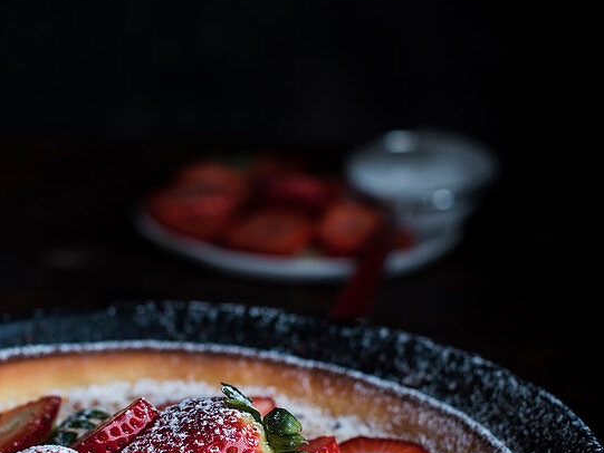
Q: How far from the camera would you say the plate of strawberries in background @ (275, 221) is in inches? Just the number.
A: 32.5
Q: If you measured from the camera, would the whole strawberry @ (207, 451) or the white plate @ (285, 264) be closer?
A: whole strawberry
Q: which is nearer, the spot at (138, 40) or the spot at (203, 249)
A: spot at (203, 249)
Q: Checking: how far is the spot at (440, 74) from my camera right now in inches? Just the number.
A: 44.5
Q: What's the range from the camera to the spot at (488, 7) in inches? Just the number.
A: 43.2
